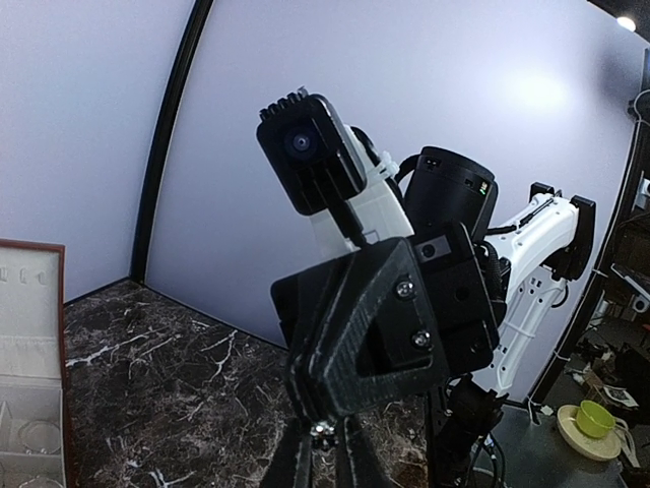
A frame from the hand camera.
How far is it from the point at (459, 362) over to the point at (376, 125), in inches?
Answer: I'd say 22.7 inches.
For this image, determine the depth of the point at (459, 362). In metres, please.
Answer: Roughly 0.140 metres.
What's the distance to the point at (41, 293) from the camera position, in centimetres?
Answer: Somewhere near 31.2 centimetres.
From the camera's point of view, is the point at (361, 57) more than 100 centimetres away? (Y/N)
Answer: N
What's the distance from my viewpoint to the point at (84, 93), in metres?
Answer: Roughly 0.474 metres from the viewpoint.
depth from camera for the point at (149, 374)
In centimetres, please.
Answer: Its depth is about 48.1 centimetres.
